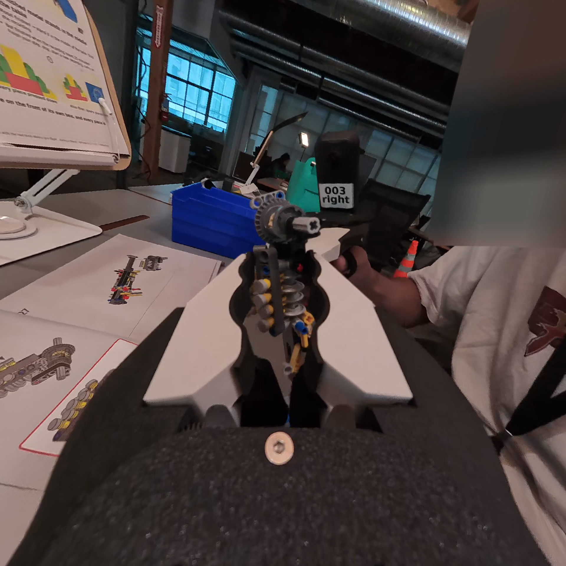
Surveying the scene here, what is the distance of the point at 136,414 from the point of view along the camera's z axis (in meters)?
0.06

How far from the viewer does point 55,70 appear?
1.008ft

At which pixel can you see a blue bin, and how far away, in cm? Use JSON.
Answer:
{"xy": [211, 220], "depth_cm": 48.2}

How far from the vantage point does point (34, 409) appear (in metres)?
0.17

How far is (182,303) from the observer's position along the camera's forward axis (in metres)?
0.33

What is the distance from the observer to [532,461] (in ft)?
0.84

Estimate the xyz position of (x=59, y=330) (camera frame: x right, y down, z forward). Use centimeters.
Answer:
(-20.4, 4.3, 21.6)

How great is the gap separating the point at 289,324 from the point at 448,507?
119 mm

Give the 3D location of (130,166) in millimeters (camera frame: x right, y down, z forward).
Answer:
(-2612, -1987, 4057)

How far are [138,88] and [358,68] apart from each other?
422.8cm

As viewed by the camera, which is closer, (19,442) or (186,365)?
(186,365)

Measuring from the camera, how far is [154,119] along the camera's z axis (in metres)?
3.69

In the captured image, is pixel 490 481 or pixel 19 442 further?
pixel 19 442

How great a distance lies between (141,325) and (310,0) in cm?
410.4

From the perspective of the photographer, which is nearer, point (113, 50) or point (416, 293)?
point (416, 293)

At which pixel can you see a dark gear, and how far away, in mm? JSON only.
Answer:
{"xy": [272, 219], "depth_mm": 140}

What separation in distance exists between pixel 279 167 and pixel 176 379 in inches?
196.69

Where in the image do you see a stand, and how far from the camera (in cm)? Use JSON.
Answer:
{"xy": [65, 225], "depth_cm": 41.4}

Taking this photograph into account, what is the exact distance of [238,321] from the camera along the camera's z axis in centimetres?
9.3

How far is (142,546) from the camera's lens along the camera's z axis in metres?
0.04
